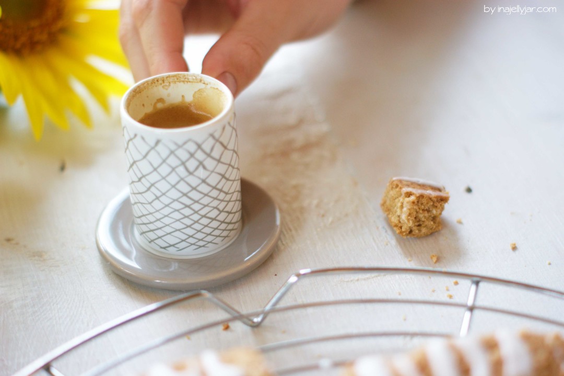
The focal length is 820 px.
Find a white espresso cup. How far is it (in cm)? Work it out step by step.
Position in the image: (183, 167)
Edges: (174, 73), (191, 257)
Size in pixels = sqrt((191 - 174)^2 + (257 - 73)^2) = 185 px
True size ≈ 9.2 cm
Depth = focal length * true size / size in pixels = 820 * 9.2 / 185 = 40.8 cm
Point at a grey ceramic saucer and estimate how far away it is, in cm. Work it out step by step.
Position in the image: (189, 269)
Edges: (101, 253), (279, 236)
Size in pixels = sqrt((279 - 101)^2 + (253 - 236)^2) = 179 px
True size ≈ 9.4 cm
Depth = focal length * true size / size in pixels = 820 * 9.4 / 179 = 43.1 cm
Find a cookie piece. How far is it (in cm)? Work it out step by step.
Position in the image: (414, 206)
Edges: (383, 196), (441, 214)
Size in pixels = sqrt((441 - 383)^2 + (214 - 196)^2) = 61 px
True size ≈ 3.3 cm
Depth = focal length * true size / size in pixels = 820 * 3.3 / 61 = 44.4 cm
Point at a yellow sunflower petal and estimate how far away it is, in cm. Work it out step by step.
Position in the image: (30, 101)
Edges: (20, 64), (40, 137)
Size in pixels = sqrt((40 - 20)^2 + (137 - 64)^2) = 76 px
True size ≈ 4.6 cm
Depth = focal length * true size / size in pixels = 820 * 4.6 / 76 = 49.6 cm
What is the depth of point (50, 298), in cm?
42.2
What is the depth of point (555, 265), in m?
0.43
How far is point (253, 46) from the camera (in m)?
0.48
